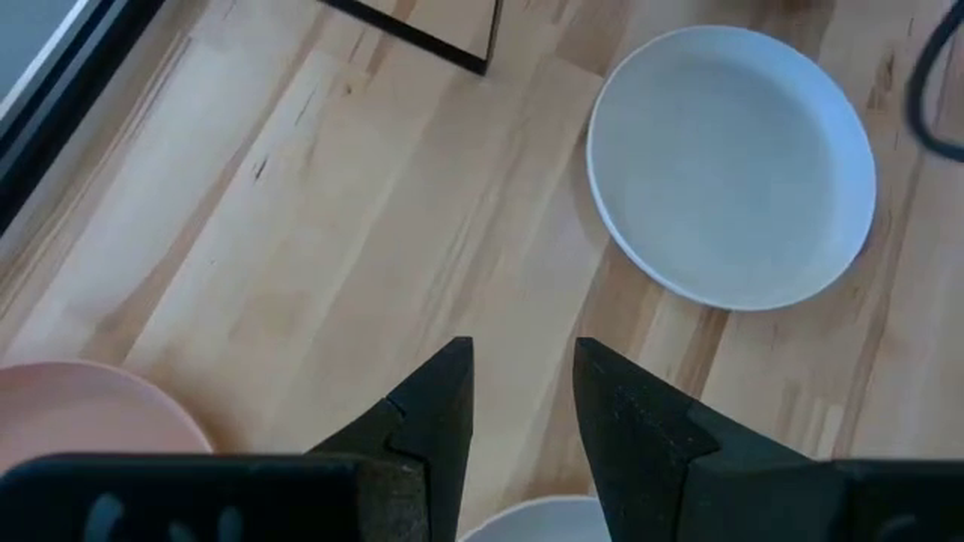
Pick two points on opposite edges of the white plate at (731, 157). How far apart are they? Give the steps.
Real size ≈ 18.9 cm
Opposite edges: (623, 60), (839, 276)
Size in pixels = √((839 − 623)² + (276 − 60)²) = 305 px
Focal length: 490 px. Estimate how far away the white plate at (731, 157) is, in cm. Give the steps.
Distance = focal length × real size ÷ size in pixels = 490 × 18.9 ÷ 305 = 30.4 cm
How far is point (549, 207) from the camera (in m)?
0.307
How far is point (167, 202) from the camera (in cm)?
28.6
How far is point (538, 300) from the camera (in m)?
0.296
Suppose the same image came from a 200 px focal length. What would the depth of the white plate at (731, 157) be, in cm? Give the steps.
Distance = focal length × real size ÷ size in pixels = 200 × 18.9 ÷ 305 = 12.4 cm
